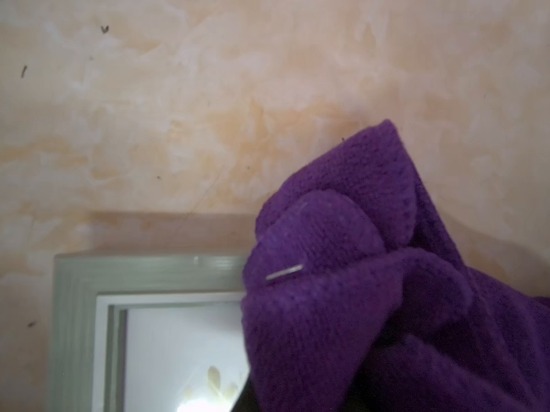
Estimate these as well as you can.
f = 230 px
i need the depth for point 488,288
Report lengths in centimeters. 9.6 centimeters
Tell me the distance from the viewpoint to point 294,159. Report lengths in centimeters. 12.8 centimeters
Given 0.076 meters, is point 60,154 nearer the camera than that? no
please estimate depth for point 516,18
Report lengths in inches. 5.2 inches
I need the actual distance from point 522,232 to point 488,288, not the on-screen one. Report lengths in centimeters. 5.8 centimeters
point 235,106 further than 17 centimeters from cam no
